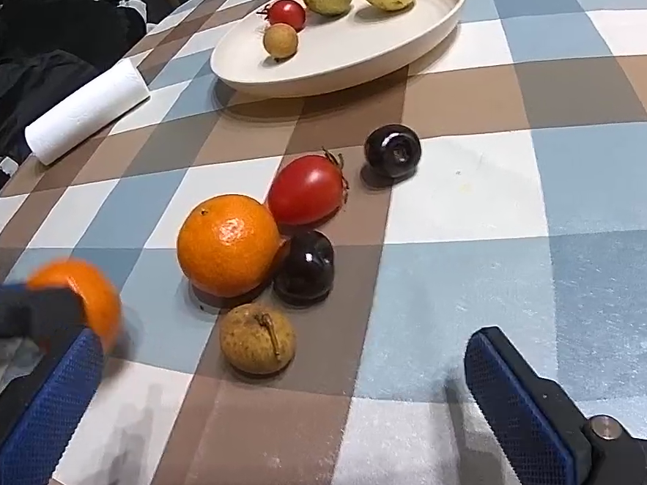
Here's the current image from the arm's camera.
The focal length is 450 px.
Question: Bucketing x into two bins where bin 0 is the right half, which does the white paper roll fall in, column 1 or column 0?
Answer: column 1

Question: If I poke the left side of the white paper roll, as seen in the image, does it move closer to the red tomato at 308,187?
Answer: yes

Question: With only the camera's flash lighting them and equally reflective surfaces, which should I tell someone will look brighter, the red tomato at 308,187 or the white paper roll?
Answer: the red tomato

